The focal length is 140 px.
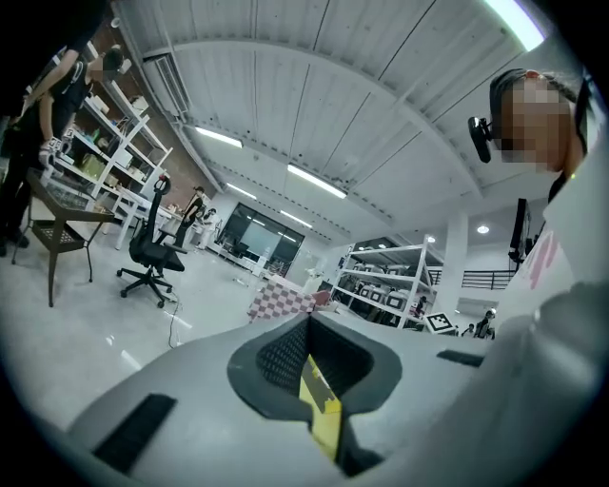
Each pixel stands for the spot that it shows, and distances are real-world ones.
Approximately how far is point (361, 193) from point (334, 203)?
991 millimetres

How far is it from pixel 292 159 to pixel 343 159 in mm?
1170

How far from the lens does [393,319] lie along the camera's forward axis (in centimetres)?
289.8

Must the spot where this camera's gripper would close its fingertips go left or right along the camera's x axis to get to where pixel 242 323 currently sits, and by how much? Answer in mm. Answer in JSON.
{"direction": "left", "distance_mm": 941}

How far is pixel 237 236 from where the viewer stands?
5610 mm

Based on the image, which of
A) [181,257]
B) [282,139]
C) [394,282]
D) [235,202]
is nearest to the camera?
[394,282]

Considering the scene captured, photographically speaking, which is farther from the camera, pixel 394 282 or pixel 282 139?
pixel 282 139

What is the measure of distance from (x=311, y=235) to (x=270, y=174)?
9.615ft

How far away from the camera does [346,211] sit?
4011 mm

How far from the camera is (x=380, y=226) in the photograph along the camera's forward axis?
380.5 centimetres

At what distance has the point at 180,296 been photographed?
4.916 feet

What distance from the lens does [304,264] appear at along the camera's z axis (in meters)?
5.814

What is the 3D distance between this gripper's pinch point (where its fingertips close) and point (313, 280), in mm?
1818

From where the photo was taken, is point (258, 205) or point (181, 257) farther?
point (258, 205)

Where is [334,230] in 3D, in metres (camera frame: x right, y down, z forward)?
(1.045, -0.436, 5.321)

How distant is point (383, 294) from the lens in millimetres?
2100

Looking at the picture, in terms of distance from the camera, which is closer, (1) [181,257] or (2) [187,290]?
(2) [187,290]

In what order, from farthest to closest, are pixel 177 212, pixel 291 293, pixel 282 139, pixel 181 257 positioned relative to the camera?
pixel 177 212, pixel 181 257, pixel 282 139, pixel 291 293

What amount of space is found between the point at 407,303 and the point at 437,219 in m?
1.774

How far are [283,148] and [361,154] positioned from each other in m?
1.636

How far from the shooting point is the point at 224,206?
5.608 meters

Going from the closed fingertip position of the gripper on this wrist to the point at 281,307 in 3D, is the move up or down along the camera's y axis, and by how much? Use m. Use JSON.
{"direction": "down", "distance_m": 0.740}

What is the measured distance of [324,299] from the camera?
296.2cm

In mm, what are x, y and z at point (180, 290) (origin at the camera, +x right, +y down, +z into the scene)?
(-1822, 700, 1623)

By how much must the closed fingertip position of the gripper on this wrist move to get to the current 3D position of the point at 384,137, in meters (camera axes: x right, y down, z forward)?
(1.081, -1.517, 1.484)

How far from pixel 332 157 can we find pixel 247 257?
4.927m

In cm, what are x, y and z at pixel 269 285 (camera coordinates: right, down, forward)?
(-44.2, 52.4, 165.5)
